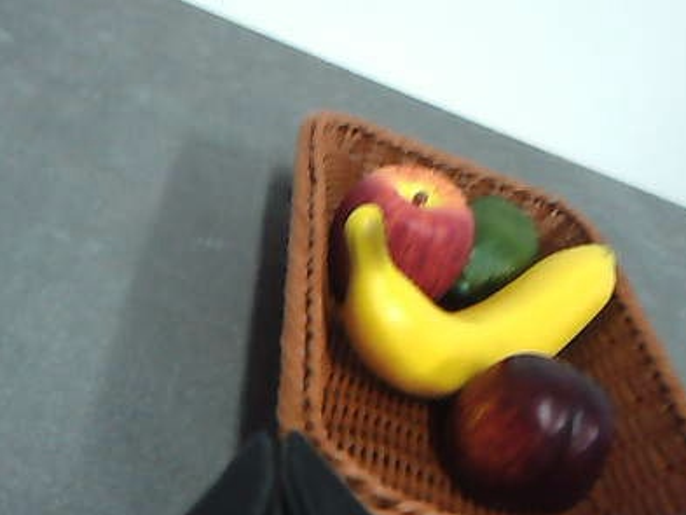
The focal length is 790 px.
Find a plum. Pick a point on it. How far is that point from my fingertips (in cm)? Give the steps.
Where the fingertips would meet: pixel (284, 456), depth ≈ 12.3 cm
Plum: pixel (526, 432), depth ≈ 30.0 cm
Ahead = object depth - fingertip depth = 30.0 - 12.3 = 17.7 cm
Right of the fingertips ≈ 9.3 cm
Down from the fingertips ≈ 3.3 cm
Total distance = √(ahead² + right² + down²) = √(17.7² + 9.3² + 3.3²) = 20.3 cm
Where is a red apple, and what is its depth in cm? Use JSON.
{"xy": [412, 220], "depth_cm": 37.0}
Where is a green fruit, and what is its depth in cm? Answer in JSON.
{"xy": [501, 247], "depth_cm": 41.7}
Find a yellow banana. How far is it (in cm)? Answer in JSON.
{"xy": [456, 327], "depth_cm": 34.4}
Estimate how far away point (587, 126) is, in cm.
76.3
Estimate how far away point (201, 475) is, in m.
0.298
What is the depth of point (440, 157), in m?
0.471
